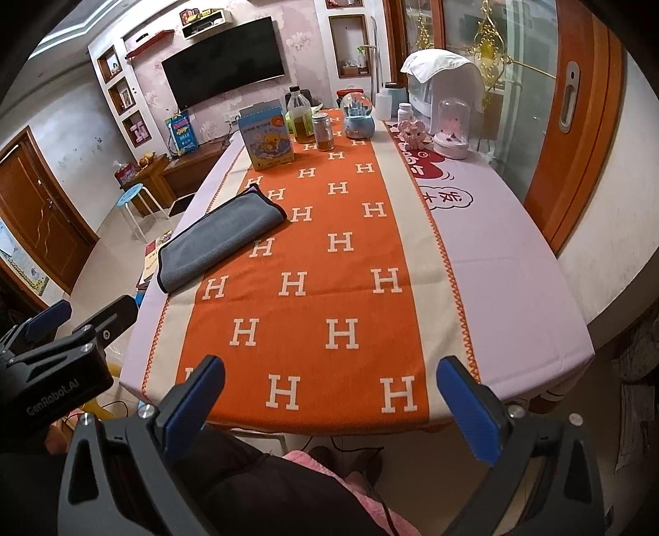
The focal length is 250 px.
**Question:** Quick check: how far is pixel (282, 409) from pixel (262, 131)? I need it in cm. A rough figure will do. Reply in plain English.
**Answer:** The Euclidean distance from pixel (282, 409) to pixel (262, 131) measures 65 centimeters.

**Question:** Is the separation between pixel (262, 131) and the camera under 110 centimeters? (Y/N)
**Answer:** Y

**Question:** Find the distance between pixel (217, 131) and the camera. I need it in cm. A rough figure will do. Reply in plain English.
**Answer:** From the lens, pixel (217, 131) is about 206 centimeters away.

**Question:** With pixel (282, 409) as zero, what's the depth of pixel (464, 302)? I need it in cm. A rough figure will do. Reply in plain English.
**Answer:** The camera's distance to pixel (464, 302) is greater than its distance to pixel (282, 409) by 5 centimeters.

**Question:** What's the depth to pixel (312, 98)? I need it in cm. A rough figure will do. Reply in plain English.
**Answer:** Pixel (312, 98) appears at a camera distance of 185 centimeters.

**Question:** What is the distance between pixel (337, 293) and pixel (186, 142), measured point to point? I need it in cm. A rough figure will do. Reply in plain English.
**Answer:** A straight line from pixel (337, 293) to pixel (186, 142) would be 267 centimeters long.

**Question:** If you measured straight from pixel (464, 302) to pixel (217, 131) with a ruler, what would you get? I need it in cm. A rough figure will do. Reply in plain English.
**Answer:** Straight-line distance, pixel (464, 302) to pixel (217, 131): 270 centimeters.

**Question:** hey which is further back, pixel (186, 142) or pixel (337, 293)
Reply in plain English.
**Answer:** Of pixel (186, 142) and pixel (337, 293), the camera is farther from pixel (186, 142).

